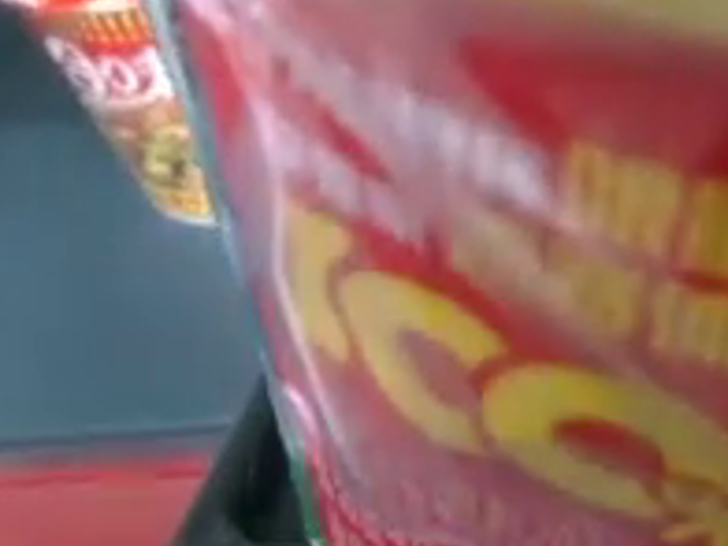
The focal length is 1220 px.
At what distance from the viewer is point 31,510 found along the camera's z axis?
1.200 feet

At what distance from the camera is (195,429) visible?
0.361 m

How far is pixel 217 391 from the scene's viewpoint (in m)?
0.369

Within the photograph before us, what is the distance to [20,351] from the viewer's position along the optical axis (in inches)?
15.33

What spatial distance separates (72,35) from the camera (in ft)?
1.106

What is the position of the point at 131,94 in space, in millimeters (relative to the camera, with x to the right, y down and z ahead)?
(-63, -50, 356)

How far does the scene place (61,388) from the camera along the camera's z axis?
0.378 metres

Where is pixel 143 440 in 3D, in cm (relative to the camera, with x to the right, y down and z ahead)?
(-6.0, 4.7, 36.2)

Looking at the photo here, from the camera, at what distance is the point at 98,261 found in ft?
1.337

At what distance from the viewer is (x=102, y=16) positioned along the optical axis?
1.075 feet

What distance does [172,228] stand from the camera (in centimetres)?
41.1
